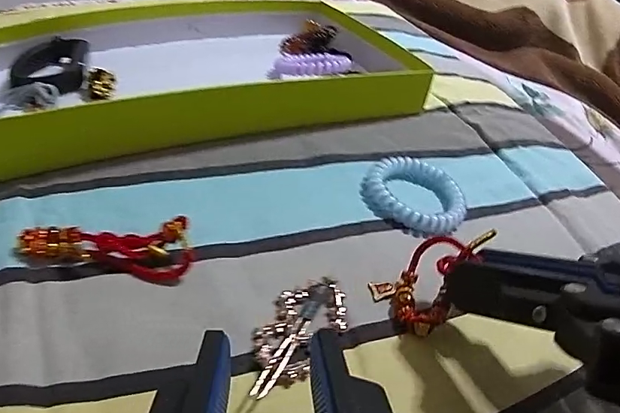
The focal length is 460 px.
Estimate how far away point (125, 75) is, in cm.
28.7
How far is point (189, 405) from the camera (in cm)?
8.7
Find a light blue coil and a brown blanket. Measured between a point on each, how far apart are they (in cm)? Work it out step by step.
Light blue coil: pixel (414, 170), depth ≈ 23.7 cm
Brown blanket: pixel (547, 28), depth ≈ 65.1 cm
Difference across the image ≈ 52.1 cm
Depth difference = 65.1 - 23.7 = 41.4 cm
Total distance = √(difference across the image² + depth difference²) = √(52.1² + 41.4²) = 66.5 cm
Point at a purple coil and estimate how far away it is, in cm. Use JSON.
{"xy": [293, 65], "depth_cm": 29.6}
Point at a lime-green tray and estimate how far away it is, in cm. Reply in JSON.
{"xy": [30, 143], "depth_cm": 18.9}
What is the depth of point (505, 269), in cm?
13.7
